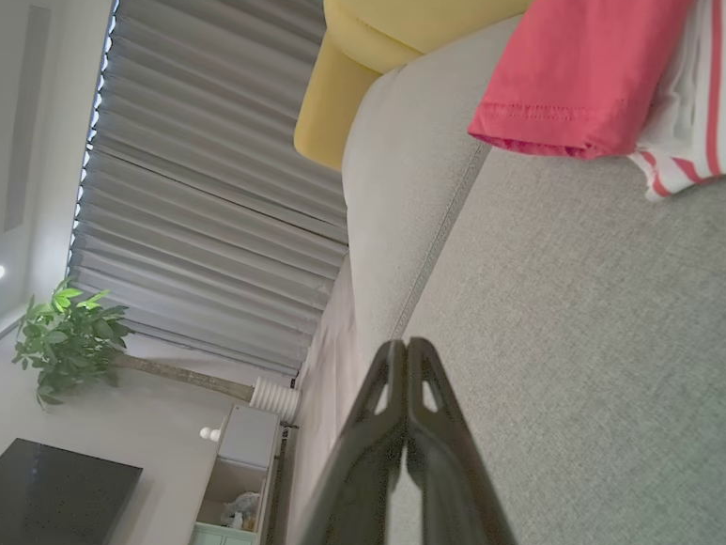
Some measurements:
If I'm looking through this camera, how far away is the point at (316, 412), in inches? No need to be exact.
Approx. 110 in

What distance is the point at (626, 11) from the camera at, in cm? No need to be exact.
Approx. 17 cm

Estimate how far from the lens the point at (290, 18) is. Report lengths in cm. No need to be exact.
Approx. 334 cm

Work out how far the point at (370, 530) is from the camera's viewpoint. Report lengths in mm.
Approx. 60 mm

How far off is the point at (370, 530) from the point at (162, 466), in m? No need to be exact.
Approx. 3.32 m

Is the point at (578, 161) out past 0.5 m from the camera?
No

